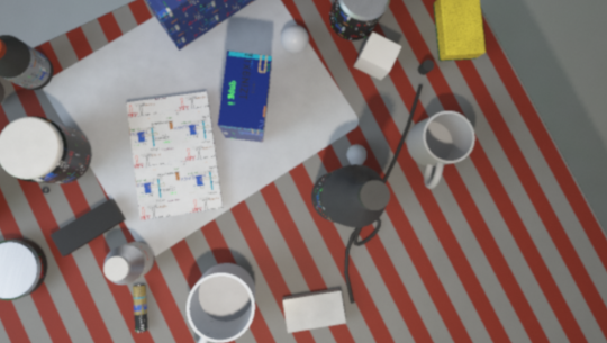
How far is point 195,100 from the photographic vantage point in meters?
0.84

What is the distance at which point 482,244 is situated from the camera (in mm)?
882

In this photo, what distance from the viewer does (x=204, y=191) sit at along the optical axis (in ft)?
2.75

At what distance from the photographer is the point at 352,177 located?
0.65 m

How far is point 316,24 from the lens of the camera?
88.0 centimetres

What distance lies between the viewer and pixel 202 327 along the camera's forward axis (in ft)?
2.50

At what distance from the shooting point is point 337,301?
0.83 m

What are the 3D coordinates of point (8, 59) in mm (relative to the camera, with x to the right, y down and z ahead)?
(-387, -147, 724)

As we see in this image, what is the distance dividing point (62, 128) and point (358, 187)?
40.8 centimetres

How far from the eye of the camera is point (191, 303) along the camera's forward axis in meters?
0.76

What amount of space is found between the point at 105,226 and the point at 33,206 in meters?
0.12

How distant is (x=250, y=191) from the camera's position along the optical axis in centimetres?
85.9

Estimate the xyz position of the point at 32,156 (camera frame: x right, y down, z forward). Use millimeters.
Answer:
(-344, -19, 709)

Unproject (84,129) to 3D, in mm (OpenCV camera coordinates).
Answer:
(-331, -63, 846)
